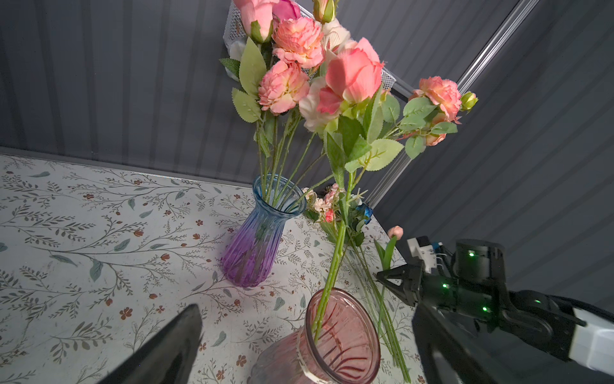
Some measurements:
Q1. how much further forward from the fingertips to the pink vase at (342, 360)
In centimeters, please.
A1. 9.3 centimeters

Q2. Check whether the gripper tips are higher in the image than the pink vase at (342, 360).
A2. yes

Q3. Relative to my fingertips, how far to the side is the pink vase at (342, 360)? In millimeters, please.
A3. 46 millimeters to the right

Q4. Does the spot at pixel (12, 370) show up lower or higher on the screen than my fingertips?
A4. lower

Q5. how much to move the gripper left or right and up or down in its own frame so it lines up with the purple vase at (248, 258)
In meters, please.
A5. 0.107 meters to the left, 0.197 meters down

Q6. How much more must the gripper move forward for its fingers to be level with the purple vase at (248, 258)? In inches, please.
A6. 9.9 inches

